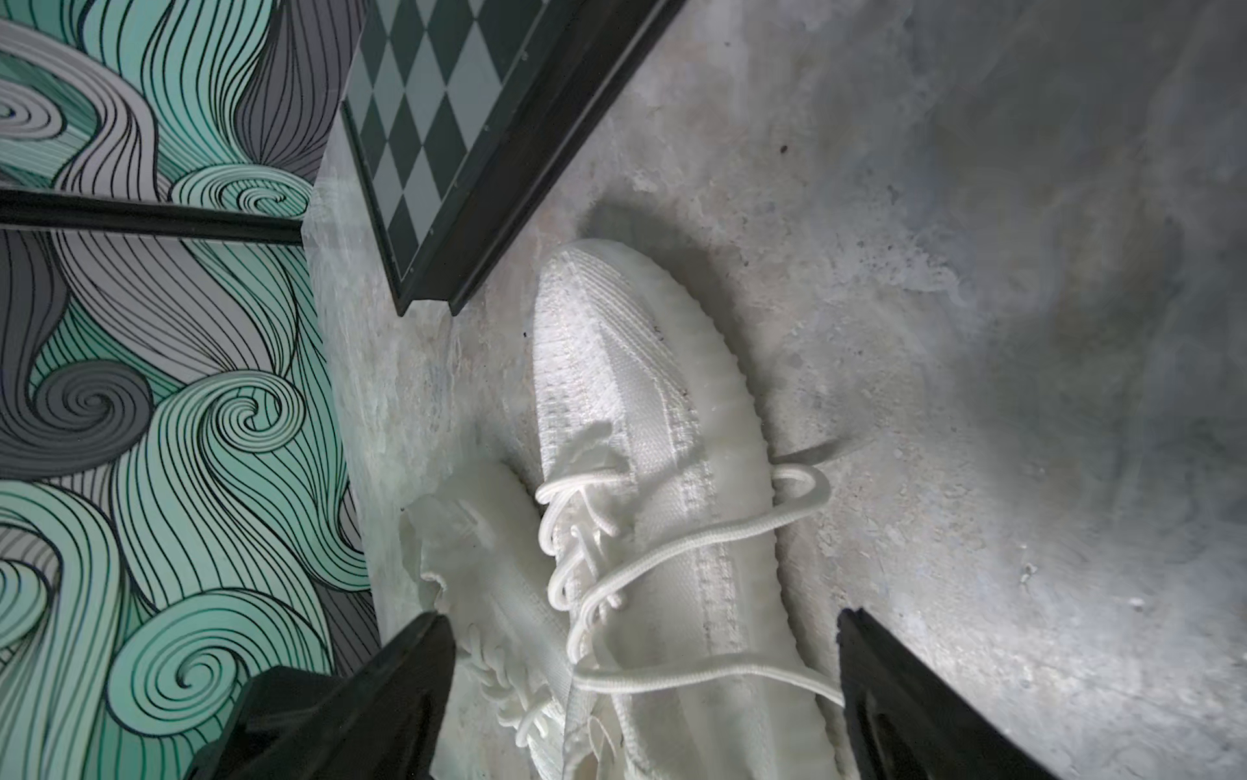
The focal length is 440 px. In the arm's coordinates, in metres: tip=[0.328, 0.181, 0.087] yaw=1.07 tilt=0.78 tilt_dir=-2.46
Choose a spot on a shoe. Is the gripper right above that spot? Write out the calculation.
Shoe: at (660, 521)
Spot straight below the gripper: (780, 517)
Error right in the picture ≈ -0.031 m
Error up in the picture ≈ -0.003 m
Picture right, in the arm's axes = (cos(yaw), sin(yaw)) = (cos(1.07), sin(1.07)) = (0.480, 0.877)
Picture up, in the arm's axes = (-sin(yaw), cos(yaw)) = (-0.877, 0.480)
Move = error right * picture right + error up * picture up = -0.031 * (0.480, 0.877) + (-0.003) * (-0.877, 0.480) = (-0.012, -0.029) m
New position = tip + move = (0.328, 0.181) + (-0.012, -0.029) = (0.316, 0.152) m
Distance to move = sqrt((-0.012)^2 + (-0.029)^2) = 0.031 m
Lined up (within 0.02 m)? 0.031 >= 0.02, so no
